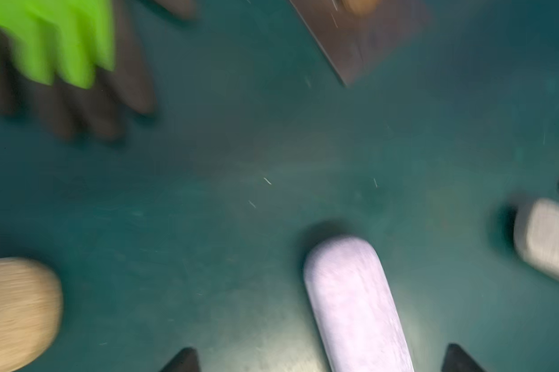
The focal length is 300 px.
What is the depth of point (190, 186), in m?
0.228
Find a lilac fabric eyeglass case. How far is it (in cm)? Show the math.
Location: (359, 326)
Edges: (325, 348), (400, 324)
Apparent size = √((400 − 325)² + (348 − 324)²) = 79 px
Real size ≈ 6.1 cm
Distance = focal length × real size / apparent size = 300 × 6.1 / 79 = 23.2 cm
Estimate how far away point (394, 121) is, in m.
0.294
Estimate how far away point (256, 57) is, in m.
0.256
